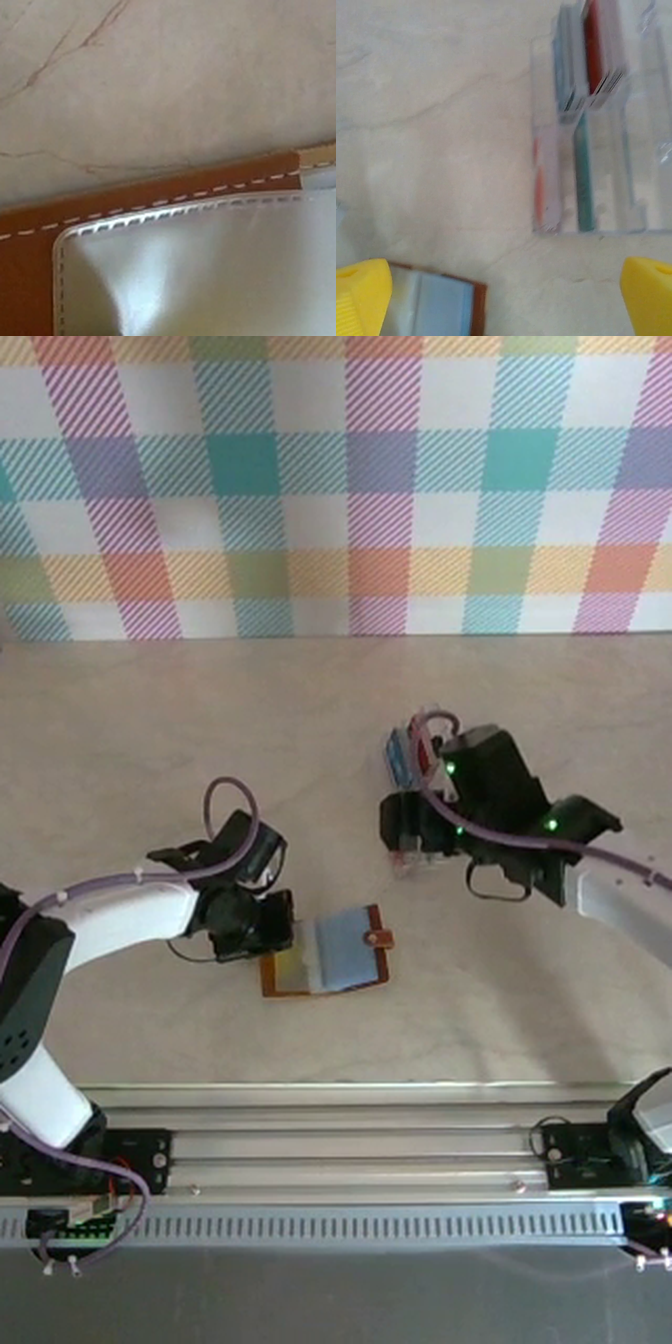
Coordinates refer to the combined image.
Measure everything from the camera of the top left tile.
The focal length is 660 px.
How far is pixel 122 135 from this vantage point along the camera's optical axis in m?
0.09

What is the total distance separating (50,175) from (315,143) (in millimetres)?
40

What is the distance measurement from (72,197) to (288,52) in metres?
0.04

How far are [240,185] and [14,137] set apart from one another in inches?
1.27

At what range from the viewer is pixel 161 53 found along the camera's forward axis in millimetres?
84

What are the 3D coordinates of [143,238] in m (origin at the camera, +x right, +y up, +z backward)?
(-0.003, -0.009, -0.088)

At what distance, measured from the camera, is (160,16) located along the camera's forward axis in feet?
0.27

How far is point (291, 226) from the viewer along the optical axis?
0.318ft

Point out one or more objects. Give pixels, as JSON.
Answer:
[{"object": "clear pocket", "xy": [271, 296]}]

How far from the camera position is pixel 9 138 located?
80 millimetres

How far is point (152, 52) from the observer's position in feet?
0.27

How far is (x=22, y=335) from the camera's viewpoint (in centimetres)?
8.6

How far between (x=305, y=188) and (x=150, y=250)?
0.081 feet

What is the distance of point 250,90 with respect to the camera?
0.09 m

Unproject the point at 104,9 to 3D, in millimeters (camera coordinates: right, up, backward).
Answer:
(-8, 19, -79)
